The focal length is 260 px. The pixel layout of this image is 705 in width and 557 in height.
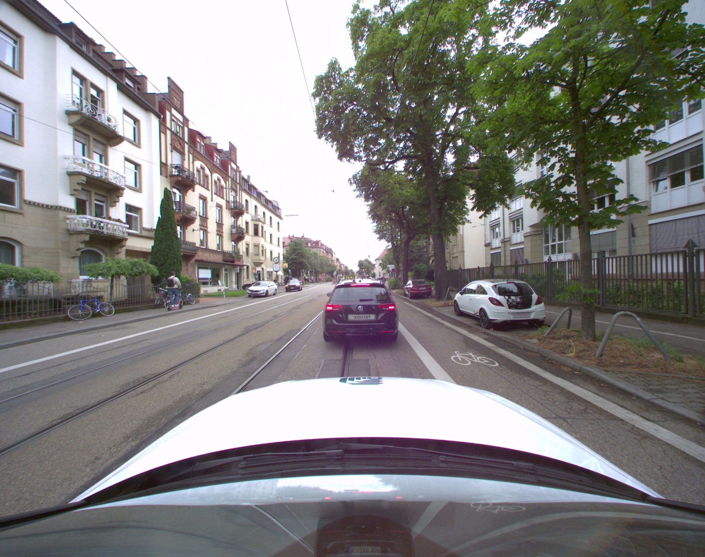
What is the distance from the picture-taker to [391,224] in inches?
1131

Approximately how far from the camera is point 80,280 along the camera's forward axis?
15478mm

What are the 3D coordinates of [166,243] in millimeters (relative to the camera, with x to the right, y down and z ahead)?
(-11952, -2085, 16528)

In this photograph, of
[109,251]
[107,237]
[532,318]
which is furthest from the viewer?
[109,251]

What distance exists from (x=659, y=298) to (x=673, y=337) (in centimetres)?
302

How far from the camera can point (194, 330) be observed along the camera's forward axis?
836 centimetres

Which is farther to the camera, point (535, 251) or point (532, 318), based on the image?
point (535, 251)

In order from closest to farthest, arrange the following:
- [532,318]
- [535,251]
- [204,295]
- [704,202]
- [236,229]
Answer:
[532,318], [704,202], [535,251], [204,295], [236,229]

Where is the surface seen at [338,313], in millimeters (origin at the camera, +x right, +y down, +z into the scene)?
(-405, 779, 5707)

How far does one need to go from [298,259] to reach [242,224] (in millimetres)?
36654

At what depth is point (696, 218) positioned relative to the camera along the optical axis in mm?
11409

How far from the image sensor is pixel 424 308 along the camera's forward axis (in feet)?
44.2

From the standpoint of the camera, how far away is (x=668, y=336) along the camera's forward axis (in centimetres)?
582

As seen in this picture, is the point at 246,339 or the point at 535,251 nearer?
the point at 246,339

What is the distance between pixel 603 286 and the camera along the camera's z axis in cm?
947

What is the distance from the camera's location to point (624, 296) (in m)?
8.87

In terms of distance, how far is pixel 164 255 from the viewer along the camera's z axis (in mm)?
16393

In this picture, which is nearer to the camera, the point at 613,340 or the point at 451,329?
the point at 613,340

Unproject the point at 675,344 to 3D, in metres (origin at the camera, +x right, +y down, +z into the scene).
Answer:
(6.33, 1.32, 5.26)

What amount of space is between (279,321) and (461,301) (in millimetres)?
6861

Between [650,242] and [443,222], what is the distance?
32.8 feet

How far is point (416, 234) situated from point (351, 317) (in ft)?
74.9

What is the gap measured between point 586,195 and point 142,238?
2671cm
